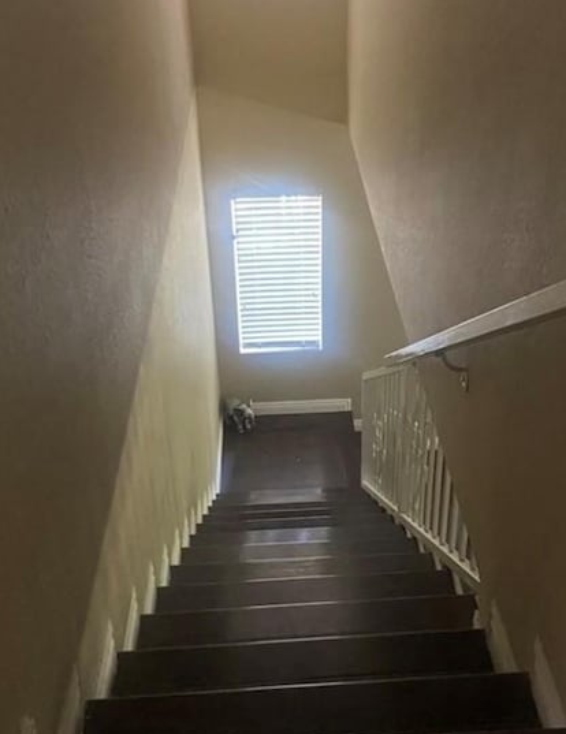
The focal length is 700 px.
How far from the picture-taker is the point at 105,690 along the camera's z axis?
1.76 metres

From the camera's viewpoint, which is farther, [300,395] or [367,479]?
[300,395]

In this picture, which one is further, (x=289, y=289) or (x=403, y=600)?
(x=289, y=289)

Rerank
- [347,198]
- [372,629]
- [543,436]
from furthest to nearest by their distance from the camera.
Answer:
[347,198]
[372,629]
[543,436]

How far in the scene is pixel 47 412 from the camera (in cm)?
132

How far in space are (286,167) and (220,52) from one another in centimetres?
102

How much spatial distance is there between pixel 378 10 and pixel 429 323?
5.64ft

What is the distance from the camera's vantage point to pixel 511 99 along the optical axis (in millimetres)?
1527

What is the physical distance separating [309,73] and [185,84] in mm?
992

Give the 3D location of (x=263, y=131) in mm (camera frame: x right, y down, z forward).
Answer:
(-136, -1685, 5086)

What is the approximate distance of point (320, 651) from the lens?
1.87 meters

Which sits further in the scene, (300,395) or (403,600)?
(300,395)

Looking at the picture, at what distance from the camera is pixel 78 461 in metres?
1.54

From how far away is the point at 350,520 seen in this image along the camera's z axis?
4.00m

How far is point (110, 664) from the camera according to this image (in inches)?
71.0

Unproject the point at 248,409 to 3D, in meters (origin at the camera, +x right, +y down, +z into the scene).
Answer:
(-0.32, 0.40, 6.54)

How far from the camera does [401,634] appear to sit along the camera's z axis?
1908mm

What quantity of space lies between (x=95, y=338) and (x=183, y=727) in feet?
3.02

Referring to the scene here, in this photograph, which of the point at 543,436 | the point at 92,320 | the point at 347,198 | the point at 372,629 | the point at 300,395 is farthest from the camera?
the point at 300,395

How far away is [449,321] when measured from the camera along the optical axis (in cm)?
227

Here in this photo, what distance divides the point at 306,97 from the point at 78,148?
11.5ft

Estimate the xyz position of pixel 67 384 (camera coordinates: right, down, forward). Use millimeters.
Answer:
(-440, 38, 1464)

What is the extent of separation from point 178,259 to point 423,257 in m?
1.60
